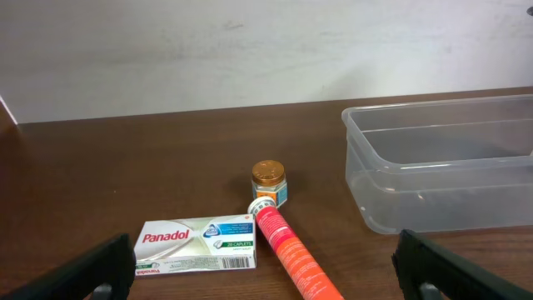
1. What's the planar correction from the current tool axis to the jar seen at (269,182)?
Right by 0.4 cm, down by 9.9 cm
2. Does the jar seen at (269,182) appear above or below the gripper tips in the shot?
Above
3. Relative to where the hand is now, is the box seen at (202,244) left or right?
Left
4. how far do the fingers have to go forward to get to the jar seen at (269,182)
19.7 cm
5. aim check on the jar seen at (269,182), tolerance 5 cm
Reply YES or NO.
NO
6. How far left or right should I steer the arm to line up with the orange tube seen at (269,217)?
Right by 0.4 cm
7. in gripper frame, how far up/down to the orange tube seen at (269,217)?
Down by 11.7 cm
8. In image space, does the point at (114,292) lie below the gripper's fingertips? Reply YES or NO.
YES
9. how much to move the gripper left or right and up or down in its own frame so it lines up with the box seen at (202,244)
Left by 6.2 cm, down by 12.7 cm
